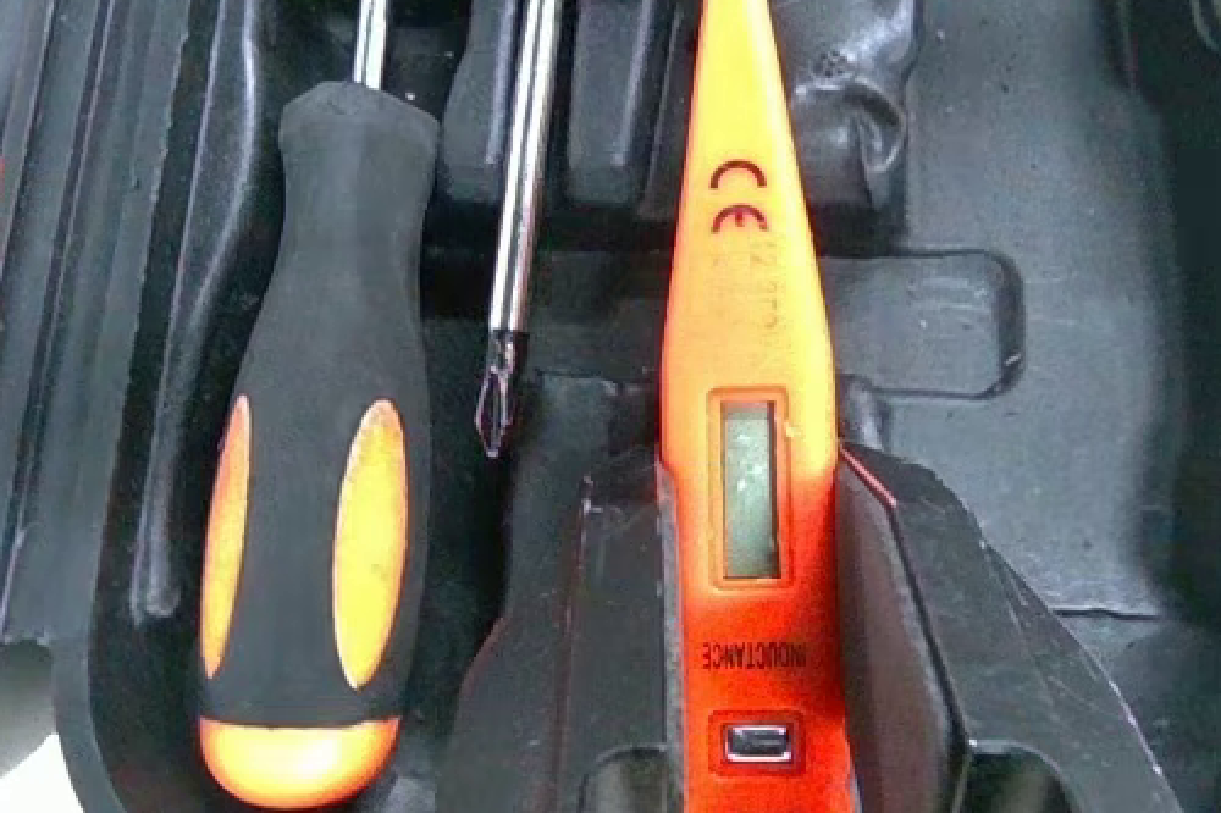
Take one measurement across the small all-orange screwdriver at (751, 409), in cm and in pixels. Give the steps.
Real size: about 1.6 cm
Opposite edges: (663, 413), (834, 407)
Apparent size = sqrt((834 - 663)^2 + (413 - 407)^2) = 171 px
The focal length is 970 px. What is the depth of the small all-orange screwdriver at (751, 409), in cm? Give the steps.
Distance = focal length * real size / apparent size = 970 * 1.6 / 171 = 9.1 cm
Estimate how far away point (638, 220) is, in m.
0.116
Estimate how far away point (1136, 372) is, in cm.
11.6
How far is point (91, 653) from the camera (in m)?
0.098
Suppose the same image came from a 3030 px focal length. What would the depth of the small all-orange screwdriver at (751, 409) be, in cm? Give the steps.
Distance = focal length * real size / apparent size = 3030 * 1.6 / 171 = 28.4 cm
